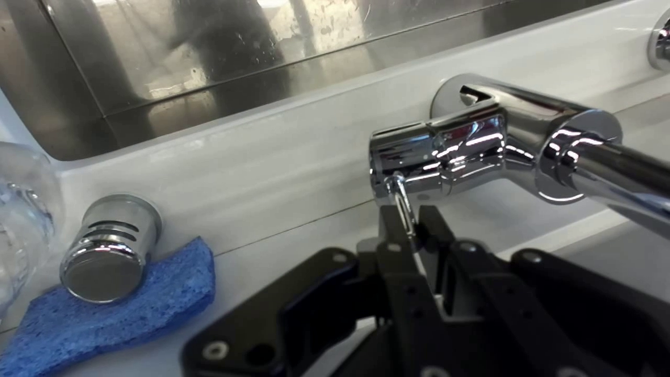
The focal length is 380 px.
Input: How far is the blue sponge @ (172, 293) beyond the point at (461, 348) as seen from the camera in mm?
Output: 122
Input: Find out if the chrome cap @ (112, 248) is farther than 410 millimeters from the camera
Yes or no?
Output: No.
Input: From the camera, how far is the point at (250, 73) in mm?
Output: 399
Input: how far away is the point at (209, 166) from the camera in this shot
Use mm.
Output: 252
Input: Compute the depth of the point at (37, 198) in camera coordinates. Use mm.
Output: 213
Input: Give an estimate of the distance between the chrome cap @ (112, 248) and the blue sponge @ (172, 293). Use mm.
Output: 39
Input: How far is the point at (82, 62) from where the picture was taken in mm?
Output: 353
Input: camera to the point at (43, 60) distance pls
Use mm.
Output: 338
